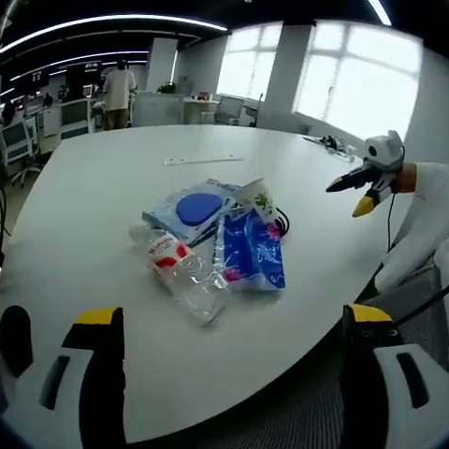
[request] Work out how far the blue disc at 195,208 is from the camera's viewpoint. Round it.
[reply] 38cm
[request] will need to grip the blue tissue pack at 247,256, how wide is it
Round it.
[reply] 11cm
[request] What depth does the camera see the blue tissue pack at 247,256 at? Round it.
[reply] 27cm
